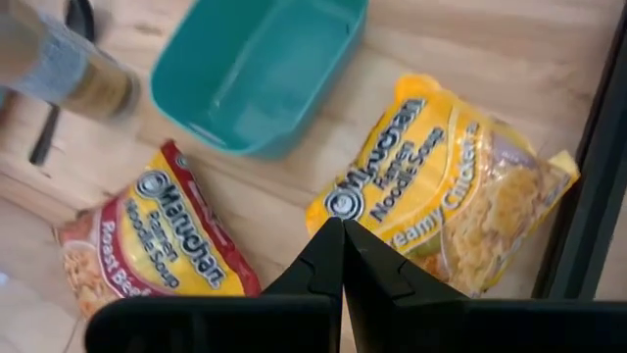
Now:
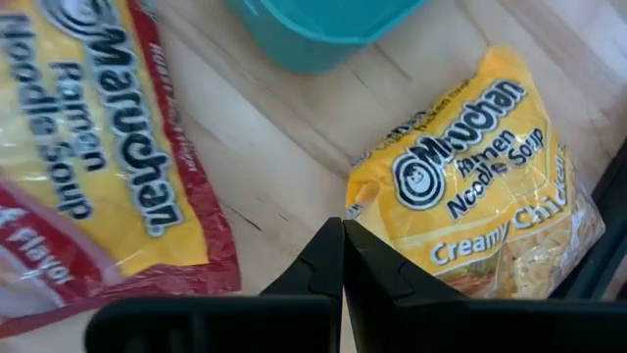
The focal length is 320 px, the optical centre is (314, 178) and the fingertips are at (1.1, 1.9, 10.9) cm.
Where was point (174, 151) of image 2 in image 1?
[211, 236]
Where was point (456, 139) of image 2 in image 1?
[372, 163]
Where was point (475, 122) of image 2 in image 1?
[384, 144]
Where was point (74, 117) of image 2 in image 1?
[160, 237]
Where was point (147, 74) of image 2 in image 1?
[188, 200]
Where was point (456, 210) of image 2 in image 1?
[378, 215]
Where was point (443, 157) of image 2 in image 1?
[361, 181]
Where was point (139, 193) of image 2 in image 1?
[198, 266]
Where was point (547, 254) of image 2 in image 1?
[474, 223]
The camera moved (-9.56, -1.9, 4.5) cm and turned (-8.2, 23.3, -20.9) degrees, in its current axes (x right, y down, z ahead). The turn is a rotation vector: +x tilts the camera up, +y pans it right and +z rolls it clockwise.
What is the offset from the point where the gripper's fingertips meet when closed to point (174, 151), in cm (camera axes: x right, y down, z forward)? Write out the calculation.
Same point in image 1: (211, 236)
Lens distortion: small
Corrected for the turn = (211, 236) rotated by (8.2, -23.3, 20.9) degrees = (29, 120)
Shift in x = 29 - 174 = -145 px
Pixels from centre = 29 - 314 = -285 px
Depth = (focal length * move right - pixels from centre * move ahead) / shift = (320 * (-9.56) - (-285) * 4.5) / (-145) = (-3059.2 - (-1282.5)) / (-145) = -1776.7 / (-145) = 12.3 cm
Right of the camera = (x - centre x) * depth / focal length = (174 - 314) * 12.3 / 320 = -5.4 cm
Down from the camera = (y - centre y) * depth / focal length = (151 - 178) * 12.3 / 320 = -1.0 cm
Offset = (right, down, depth) - fingertips = (-5.4, -1.0, 12.3) - (1.1, 1.9, 10.9) = (-6.5, -2.9, 1.4) cm
Would the fingertips close on that exact spot? no
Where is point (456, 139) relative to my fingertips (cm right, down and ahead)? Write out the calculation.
Same point in image 1: (372, 163)
Lens distortion: small
Corrected for the turn = (372, 163) rotated by (8.2, -23.3, 20.9) degrees = (253, 115)
Shift in x = 253 - 456 = -203 px
Pixels from centre = 253 - 314 = -61 px
Depth = (focal length * move right - pixels from centre * move ahead) / shift = (320 * (-9.56) - (-61) * 4.5) / (-203) = (-3059.2 - (-274.5)) / (-203) = -2784.7 / (-203) = 13.7 cm
Right of the camera = (x - centre x) * depth / focal length = (456 - 314) * 13.7 / 320 = 6.1 cm
Down from the camera = (y - centre y) * depth / focal length = (139 - 178) * 13.7 / 320 = -1.7 cm
Offset = (right, down, depth) - fingertips = (6.1, -1.7, 13.7) - (1.1, 1.9, 10.9) = (5.0, -3.6, 2.8) cm
Would the fingertips close on that exact spot? no
